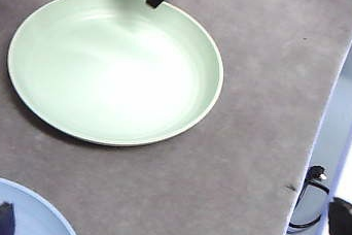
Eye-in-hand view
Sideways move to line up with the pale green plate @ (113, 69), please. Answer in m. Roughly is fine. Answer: Left 0.06 meters.
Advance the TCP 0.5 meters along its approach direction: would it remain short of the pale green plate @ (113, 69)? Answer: No.
